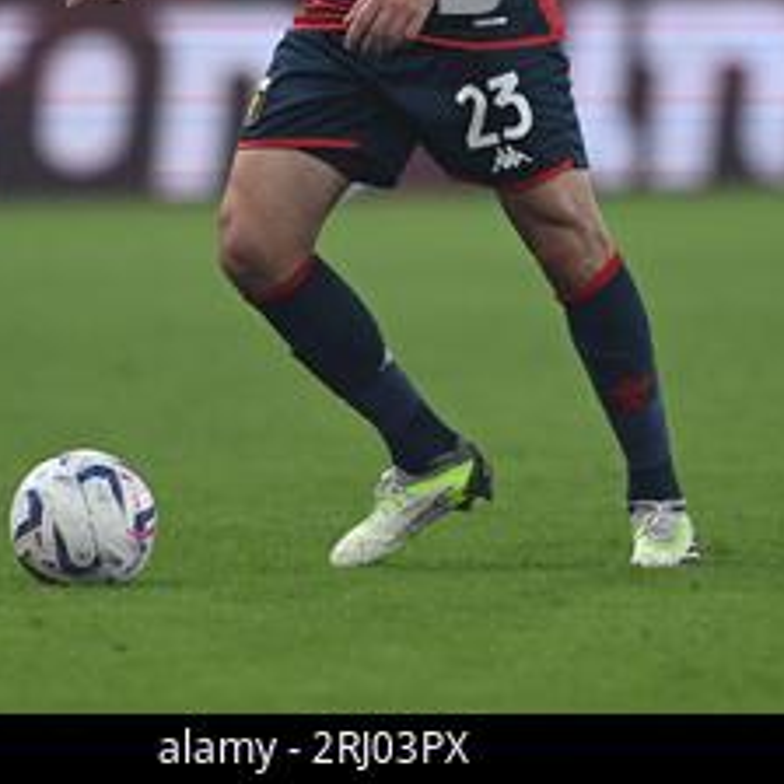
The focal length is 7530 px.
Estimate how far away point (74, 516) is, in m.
14.754
